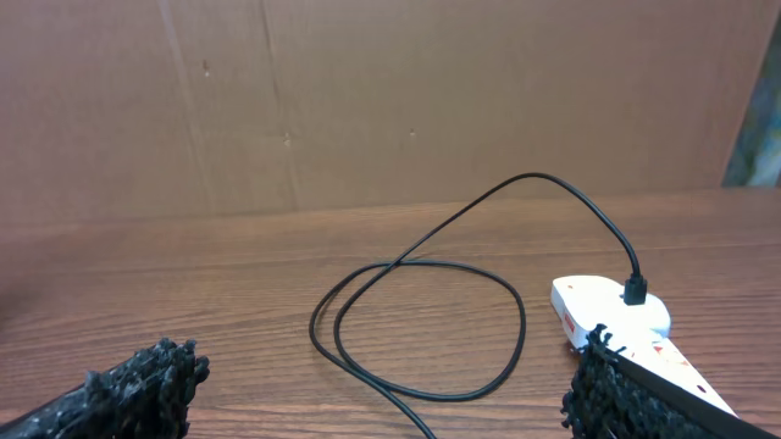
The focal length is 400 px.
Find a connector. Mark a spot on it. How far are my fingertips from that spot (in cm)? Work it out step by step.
Where the fingertips would meet: at (386, 363), depth ≈ 9.5 cm
Connector: at (636, 285), depth ≈ 29.0 cm
Forward = object depth - fingertip depth = 29.0 - 9.5 = 19.5 cm
Right of the fingertips ≈ 18.4 cm
Down from the fingertips ≈ 1.5 cm
Straight-line distance = √(forward² + right² + down²) = √(19.5² + 18.4² + 1.5²) = 26.9 cm
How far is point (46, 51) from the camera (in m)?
0.566
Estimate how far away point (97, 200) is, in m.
0.664
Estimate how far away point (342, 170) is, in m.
0.625
